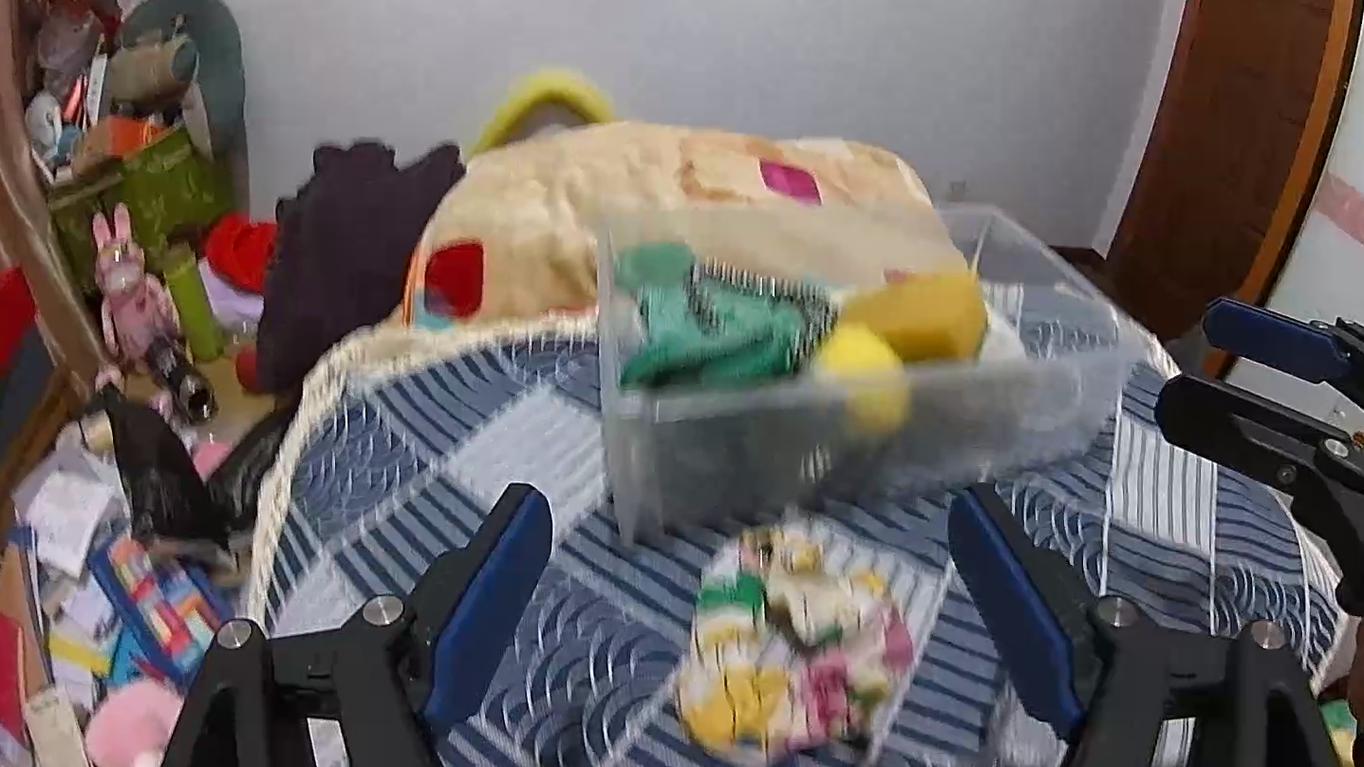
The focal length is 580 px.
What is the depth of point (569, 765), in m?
0.148
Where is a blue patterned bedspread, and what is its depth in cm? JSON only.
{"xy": [552, 740], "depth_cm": 15.4}
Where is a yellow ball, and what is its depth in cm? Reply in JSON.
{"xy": [853, 354], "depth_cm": 22.8}
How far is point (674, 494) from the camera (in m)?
0.215
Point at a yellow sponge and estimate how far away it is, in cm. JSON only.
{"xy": [932, 316], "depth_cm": 23.4}
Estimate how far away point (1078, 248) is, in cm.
224.0
